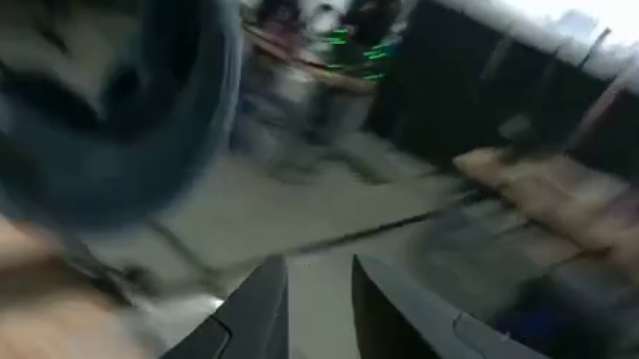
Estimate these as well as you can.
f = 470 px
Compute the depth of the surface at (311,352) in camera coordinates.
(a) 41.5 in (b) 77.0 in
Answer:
b
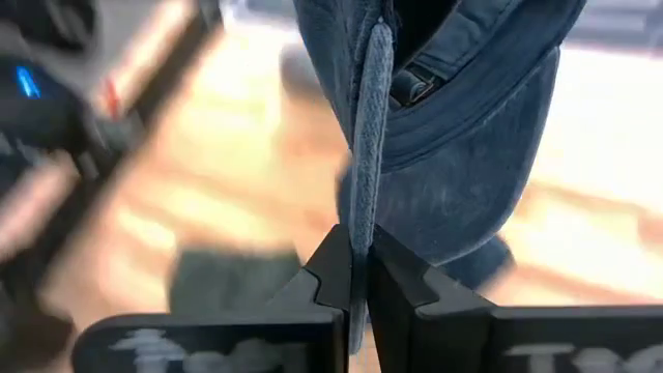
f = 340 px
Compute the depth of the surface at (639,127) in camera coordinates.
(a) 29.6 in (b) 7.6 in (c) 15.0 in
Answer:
c
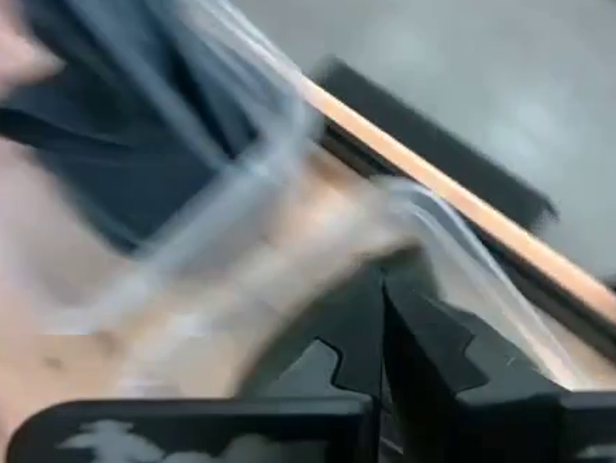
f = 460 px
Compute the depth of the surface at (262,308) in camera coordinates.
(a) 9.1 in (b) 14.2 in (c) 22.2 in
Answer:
b
